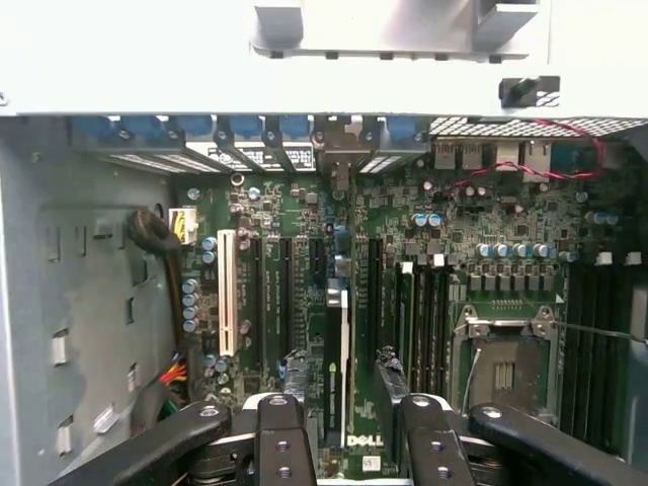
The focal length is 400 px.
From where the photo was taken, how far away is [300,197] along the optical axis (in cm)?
27.5

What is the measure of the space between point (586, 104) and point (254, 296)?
21.6 cm

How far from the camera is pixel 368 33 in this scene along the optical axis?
0.923 ft

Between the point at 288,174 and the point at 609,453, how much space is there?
305mm

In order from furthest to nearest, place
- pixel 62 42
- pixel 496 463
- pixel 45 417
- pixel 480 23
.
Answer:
pixel 480 23 > pixel 45 417 > pixel 62 42 > pixel 496 463

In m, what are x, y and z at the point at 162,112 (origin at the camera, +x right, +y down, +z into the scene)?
(-0.051, -0.043, 0.126)

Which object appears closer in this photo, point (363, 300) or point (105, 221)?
point (105, 221)

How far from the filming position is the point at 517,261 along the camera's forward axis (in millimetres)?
280

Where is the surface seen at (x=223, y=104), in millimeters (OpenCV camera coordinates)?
(-31, -45, 125)

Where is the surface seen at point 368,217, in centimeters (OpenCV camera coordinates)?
(3.1, -2.1, 27.8)

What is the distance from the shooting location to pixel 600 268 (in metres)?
0.278

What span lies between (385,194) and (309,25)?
0.131 meters

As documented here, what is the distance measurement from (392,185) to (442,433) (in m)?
0.205

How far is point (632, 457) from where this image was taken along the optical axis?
0.285m

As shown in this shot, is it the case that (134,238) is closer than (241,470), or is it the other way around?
(241,470)

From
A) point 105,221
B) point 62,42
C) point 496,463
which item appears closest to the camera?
point 496,463

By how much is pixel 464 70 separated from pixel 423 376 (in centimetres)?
21.9

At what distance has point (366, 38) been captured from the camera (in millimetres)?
282

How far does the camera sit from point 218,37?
0.280 m

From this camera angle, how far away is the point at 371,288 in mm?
278

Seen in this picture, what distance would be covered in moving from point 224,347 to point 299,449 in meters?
0.199

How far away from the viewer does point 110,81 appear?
12.4 cm

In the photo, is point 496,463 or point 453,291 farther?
point 453,291
